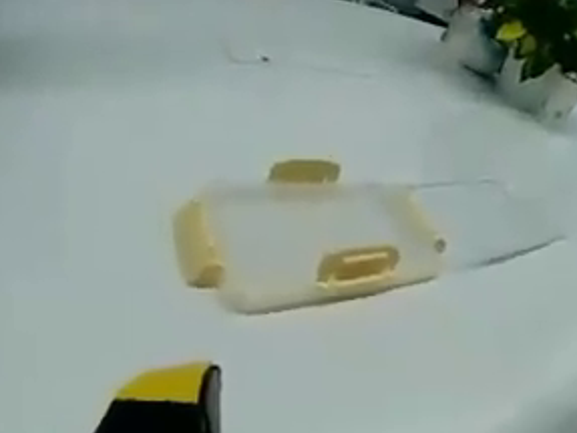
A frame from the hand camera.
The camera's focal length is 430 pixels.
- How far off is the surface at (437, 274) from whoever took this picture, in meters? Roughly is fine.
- I'd say 0.31 meters.
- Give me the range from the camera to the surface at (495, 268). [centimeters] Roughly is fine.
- Roughly 33 centimeters.
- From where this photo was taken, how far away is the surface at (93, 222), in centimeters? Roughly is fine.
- Roughly 27 centimeters from the viewpoint.
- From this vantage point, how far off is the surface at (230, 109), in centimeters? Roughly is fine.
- 44 centimeters or so.
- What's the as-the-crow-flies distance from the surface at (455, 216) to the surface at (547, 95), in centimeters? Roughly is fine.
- Approximately 54 centimeters.
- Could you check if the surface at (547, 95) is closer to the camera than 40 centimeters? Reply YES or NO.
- NO
